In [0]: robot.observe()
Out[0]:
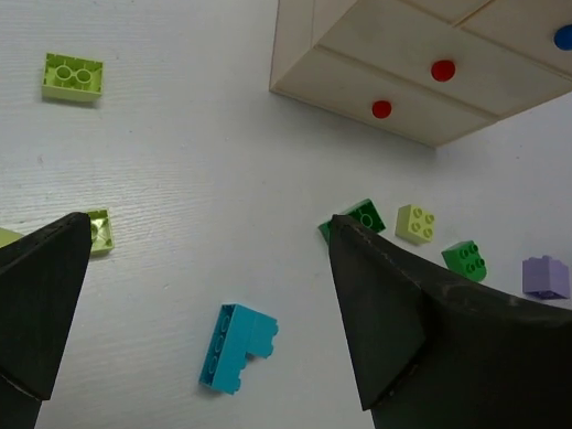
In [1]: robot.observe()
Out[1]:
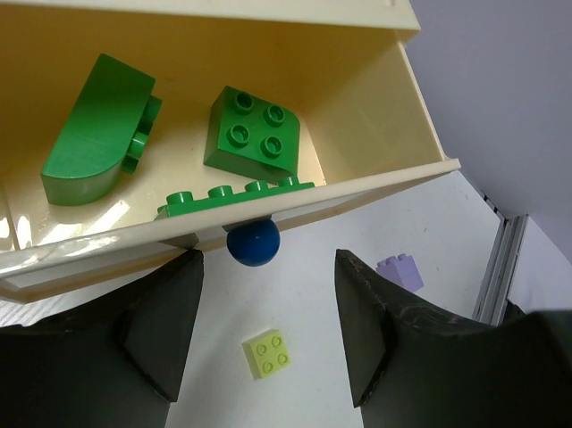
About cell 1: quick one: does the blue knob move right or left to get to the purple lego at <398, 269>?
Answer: Right
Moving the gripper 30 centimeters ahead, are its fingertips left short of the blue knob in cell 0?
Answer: No
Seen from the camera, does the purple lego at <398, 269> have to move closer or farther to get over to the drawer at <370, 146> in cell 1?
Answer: Closer
